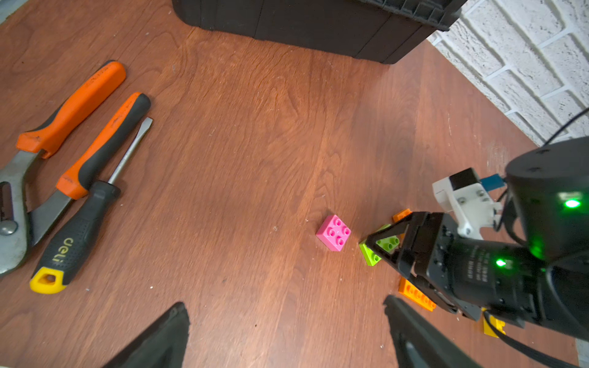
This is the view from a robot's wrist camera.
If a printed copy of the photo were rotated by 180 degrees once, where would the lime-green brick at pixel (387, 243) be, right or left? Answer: left
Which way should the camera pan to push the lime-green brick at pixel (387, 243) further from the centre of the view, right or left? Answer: left
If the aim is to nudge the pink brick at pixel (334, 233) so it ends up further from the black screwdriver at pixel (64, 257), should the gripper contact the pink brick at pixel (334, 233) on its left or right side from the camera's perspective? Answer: left
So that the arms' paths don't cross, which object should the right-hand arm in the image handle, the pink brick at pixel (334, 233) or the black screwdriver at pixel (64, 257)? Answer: the pink brick
